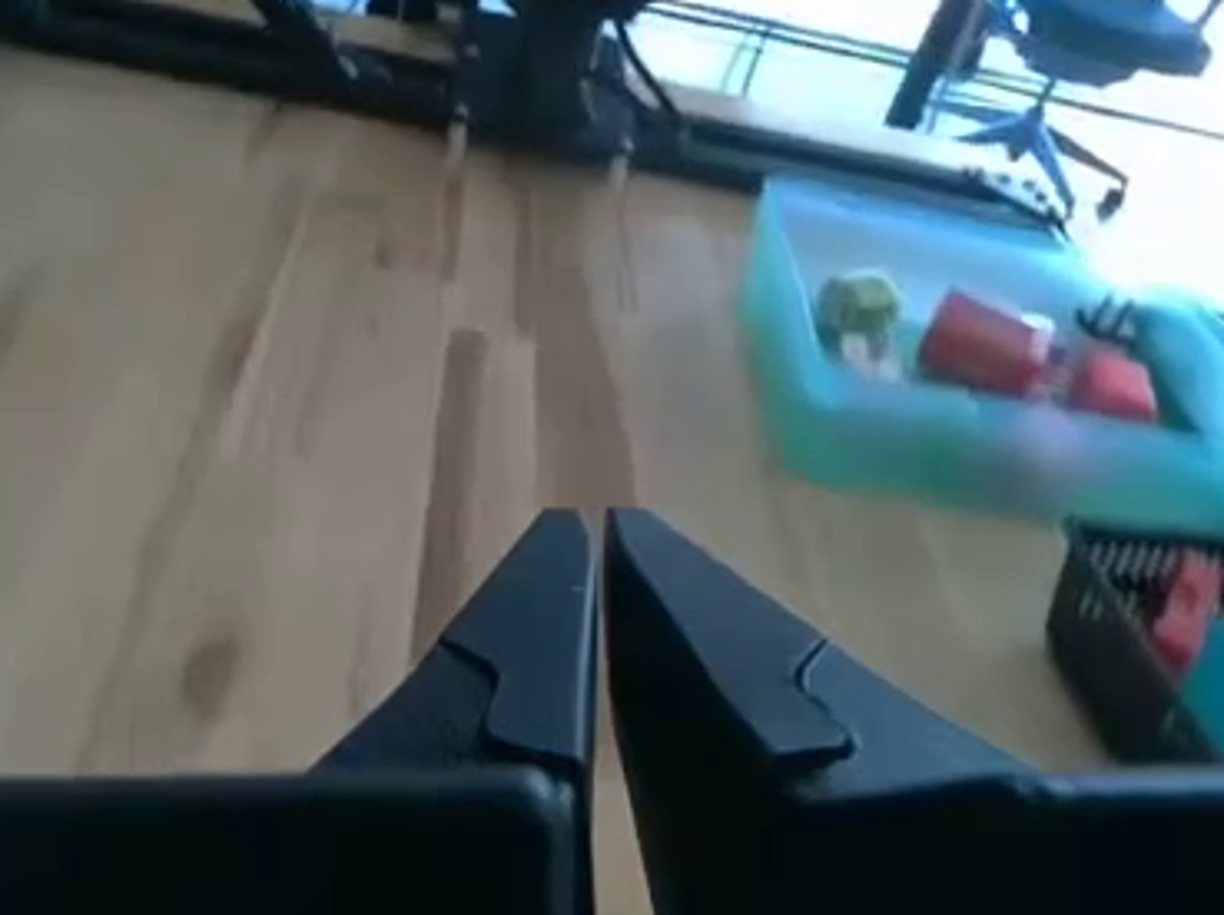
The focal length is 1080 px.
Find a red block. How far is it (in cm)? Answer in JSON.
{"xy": [980, 349], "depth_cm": 53.9}
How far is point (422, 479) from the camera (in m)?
0.448
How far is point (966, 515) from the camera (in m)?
0.505
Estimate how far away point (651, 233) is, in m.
0.662
